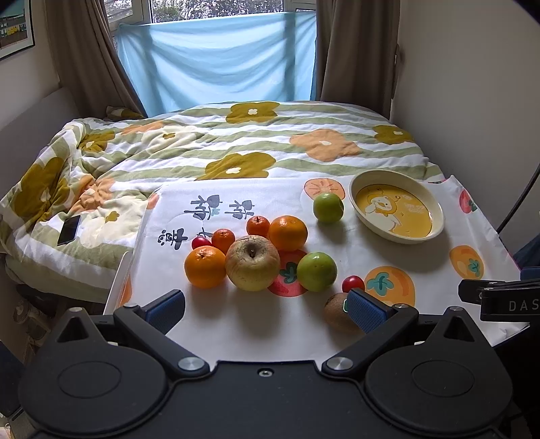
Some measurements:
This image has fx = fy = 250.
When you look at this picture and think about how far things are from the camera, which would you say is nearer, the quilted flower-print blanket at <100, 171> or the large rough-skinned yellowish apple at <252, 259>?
large rough-skinned yellowish apple
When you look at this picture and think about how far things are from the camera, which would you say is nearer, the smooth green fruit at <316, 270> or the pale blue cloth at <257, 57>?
smooth green fruit
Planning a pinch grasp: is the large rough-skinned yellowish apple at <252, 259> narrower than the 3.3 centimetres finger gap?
No
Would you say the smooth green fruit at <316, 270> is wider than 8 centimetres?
No
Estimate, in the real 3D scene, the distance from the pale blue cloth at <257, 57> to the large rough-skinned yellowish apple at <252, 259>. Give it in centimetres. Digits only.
157.1
